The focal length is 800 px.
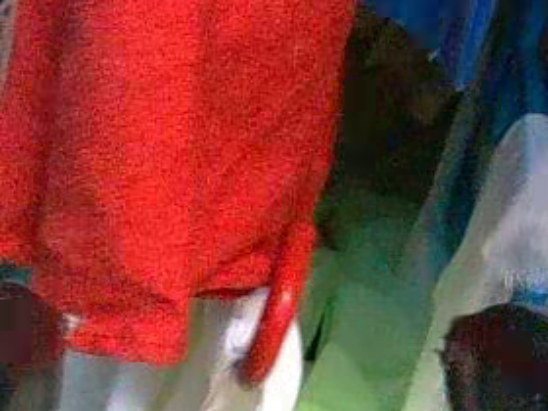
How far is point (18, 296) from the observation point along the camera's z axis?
9.8 cm

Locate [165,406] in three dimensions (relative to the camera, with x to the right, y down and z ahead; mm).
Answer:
(-32, 60, 232)

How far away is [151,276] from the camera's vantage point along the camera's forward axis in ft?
0.39

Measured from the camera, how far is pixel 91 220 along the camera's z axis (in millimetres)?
117

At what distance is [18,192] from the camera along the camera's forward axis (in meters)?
0.14

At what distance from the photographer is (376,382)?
286 mm

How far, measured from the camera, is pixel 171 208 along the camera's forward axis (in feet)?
0.38

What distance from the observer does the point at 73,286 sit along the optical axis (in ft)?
0.41

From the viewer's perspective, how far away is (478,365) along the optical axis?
0.310 feet

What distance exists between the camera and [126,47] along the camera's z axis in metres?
0.11

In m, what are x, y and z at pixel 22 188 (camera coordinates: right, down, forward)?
(-0.044, -0.003, 0.135)
